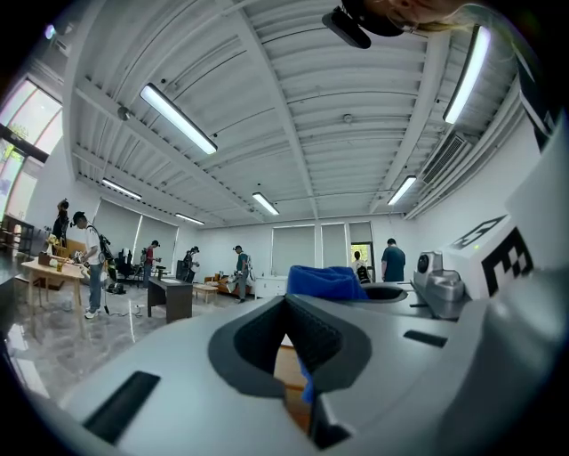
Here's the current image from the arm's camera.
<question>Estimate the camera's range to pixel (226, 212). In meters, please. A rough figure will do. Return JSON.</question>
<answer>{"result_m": 4.54}</answer>
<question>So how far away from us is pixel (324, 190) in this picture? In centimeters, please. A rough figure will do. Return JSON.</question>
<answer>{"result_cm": 313}</answer>
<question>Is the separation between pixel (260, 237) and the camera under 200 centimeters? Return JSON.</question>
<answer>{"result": false}</answer>
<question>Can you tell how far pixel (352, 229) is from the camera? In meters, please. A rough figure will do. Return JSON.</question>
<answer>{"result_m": 4.18}</answer>
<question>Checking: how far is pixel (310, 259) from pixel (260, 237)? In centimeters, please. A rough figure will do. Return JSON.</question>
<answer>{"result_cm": 197}</answer>
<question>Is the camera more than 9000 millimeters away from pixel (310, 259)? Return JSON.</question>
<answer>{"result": false}</answer>
